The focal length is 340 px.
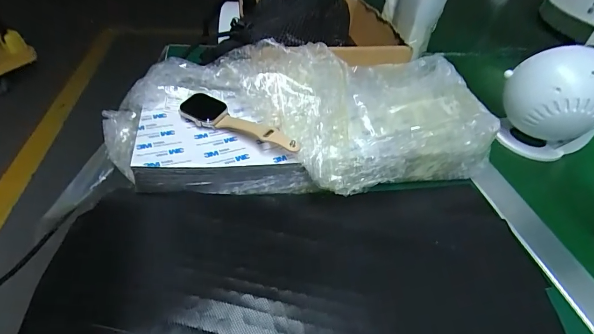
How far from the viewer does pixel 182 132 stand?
0.324 m

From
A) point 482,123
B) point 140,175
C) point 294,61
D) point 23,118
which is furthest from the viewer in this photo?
point 23,118

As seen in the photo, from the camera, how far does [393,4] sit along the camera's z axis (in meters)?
0.527

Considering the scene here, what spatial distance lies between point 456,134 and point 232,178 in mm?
213

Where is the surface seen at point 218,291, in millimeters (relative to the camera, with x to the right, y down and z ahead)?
(-67, 107, 291)

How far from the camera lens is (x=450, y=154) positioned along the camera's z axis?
33.2 centimetres

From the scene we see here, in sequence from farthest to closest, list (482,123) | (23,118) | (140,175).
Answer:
(23,118)
(482,123)
(140,175)

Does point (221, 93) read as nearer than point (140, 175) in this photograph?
No

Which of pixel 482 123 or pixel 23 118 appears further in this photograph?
pixel 23 118

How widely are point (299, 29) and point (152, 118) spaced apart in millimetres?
193

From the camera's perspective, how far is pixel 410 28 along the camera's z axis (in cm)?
48.3

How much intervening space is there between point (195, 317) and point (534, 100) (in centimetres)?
41.5

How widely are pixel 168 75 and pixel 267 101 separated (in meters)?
0.113

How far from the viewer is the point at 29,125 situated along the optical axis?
1.596m

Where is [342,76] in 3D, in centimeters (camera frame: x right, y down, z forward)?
(4.7, -9.3, 34.7)

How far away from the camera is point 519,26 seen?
60.50 inches

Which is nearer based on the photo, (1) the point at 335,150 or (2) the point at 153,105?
(1) the point at 335,150

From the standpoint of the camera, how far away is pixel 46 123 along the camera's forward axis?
1523 mm

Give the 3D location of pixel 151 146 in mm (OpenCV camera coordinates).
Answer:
(-130, -18, 301)

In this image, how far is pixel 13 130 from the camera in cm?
155.7

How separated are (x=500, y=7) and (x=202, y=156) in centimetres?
169.5

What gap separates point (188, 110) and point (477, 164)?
302mm

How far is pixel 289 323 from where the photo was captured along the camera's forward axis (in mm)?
228
